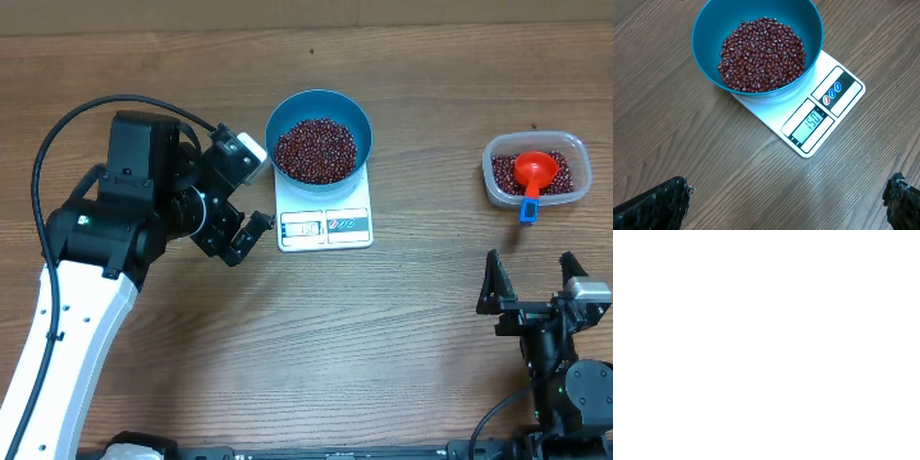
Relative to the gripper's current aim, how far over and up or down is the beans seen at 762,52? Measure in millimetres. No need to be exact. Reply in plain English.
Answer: 40 mm to the left and 21 mm up, then it's aligned.
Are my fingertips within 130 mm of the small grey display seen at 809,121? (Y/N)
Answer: N
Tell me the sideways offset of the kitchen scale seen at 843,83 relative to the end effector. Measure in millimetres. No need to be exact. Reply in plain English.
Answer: Maybe 85 mm to the right.
